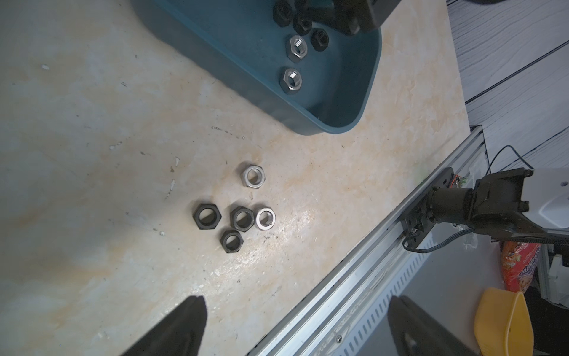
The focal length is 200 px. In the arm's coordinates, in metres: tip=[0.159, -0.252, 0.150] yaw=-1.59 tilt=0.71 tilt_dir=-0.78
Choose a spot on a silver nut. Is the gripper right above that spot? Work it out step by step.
Silver nut: at (297, 47)
Spot straight below the gripper: (228, 244)
Offset right in the picture ~ 0.082 m
Offset up in the picture ~ 0.218 m
Picture right, in the arm's axes = (cos(yaw), sin(yaw)) = (cos(-1.59), sin(-1.59)) = (-0.019, -1.000)
Picture up, in the arm's axes = (-sin(yaw), cos(yaw)) = (1.000, -0.019)
Move = offset right * picture right + offset up * picture up = 0.082 * (-0.019, -1.000) + 0.218 * (1.000, -0.019) = (0.216, -0.086) m
Target = tip + move = (0.159, -0.252) + (0.216, -0.086) = (0.375, -0.338) m
Length of the move = sqrt(0.216**2 + (-0.086)**2) = 0.232 m
Lined up (within 0.02 m)? 0.232 >= 0.02, so no
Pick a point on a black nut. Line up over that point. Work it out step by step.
Black nut: at (206, 224)
Spot straight below the gripper: (228, 244)
Offset right in the picture ~ -0.020 m
Offset up in the picture ~ 0.021 m
Picture right, in the arm's axes = (cos(yaw), sin(yaw)) = (cos(-1.59), sin(-1.59)) = (-0.019, -1.000)
Picture up, in the arm's axes = (-sin(yaw), cos(yaw)) = (1.000, -0.019)
Move = offset right * picture right + offset up * picture up = -0.020 * (-0.019, -1.000) + 0.021 * (1.000, -0.019) = (0.021, 0.020) m
Target = tip + move = (0.159, -0.252) + (0.021, 0.020) = (0.180, -0.232) m
Length of the move = sqrt(0.021**2 + 0.020**2) = 0.029 m
Lined up before the move (within 0.02 m)? 0.029 >= 0.02, so no
